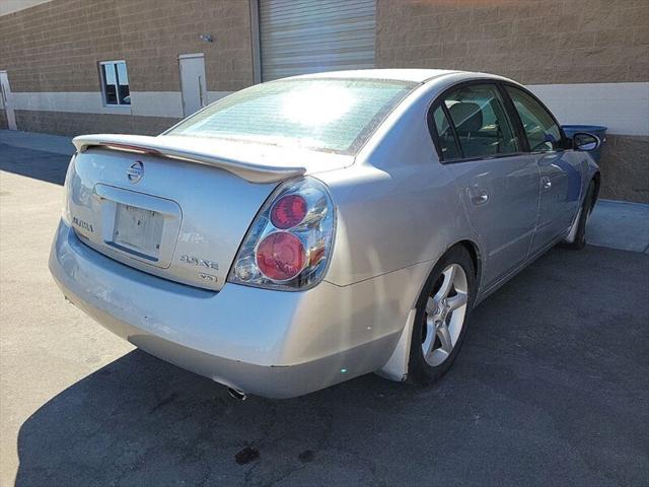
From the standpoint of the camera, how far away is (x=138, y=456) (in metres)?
2.27

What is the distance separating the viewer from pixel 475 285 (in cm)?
299

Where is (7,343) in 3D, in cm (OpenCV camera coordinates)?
(-200, 63, 330)

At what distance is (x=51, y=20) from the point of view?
1750 cm

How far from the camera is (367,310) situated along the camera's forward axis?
211 centimetres

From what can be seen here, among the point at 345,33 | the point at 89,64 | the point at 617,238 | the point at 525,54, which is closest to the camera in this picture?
the point at 617,238

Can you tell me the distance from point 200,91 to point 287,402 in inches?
460

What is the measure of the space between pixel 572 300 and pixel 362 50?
6985 millimetres

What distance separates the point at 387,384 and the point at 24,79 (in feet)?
73.1

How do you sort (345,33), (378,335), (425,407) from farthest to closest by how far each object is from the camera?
1. (345,33)
2. (425,407)
3. (378,335)

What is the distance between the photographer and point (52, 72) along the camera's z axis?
60.3 ft

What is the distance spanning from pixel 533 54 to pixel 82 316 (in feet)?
22.1

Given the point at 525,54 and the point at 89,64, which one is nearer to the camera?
the point at 525,54

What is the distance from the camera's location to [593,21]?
22.5ft

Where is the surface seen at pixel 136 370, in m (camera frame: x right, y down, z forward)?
(-1.07, 0.72, 2.97)

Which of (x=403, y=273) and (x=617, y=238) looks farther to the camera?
(x=617, y=238)

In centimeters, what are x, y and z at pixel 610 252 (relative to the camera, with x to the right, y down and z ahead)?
(282, 8, 516)

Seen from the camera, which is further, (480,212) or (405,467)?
(480,212)

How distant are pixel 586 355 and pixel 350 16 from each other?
8186 mm

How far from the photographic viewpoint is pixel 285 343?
6.15ft

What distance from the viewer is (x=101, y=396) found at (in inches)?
107

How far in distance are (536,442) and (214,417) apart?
1501 mm

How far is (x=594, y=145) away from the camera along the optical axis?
14.7 ft
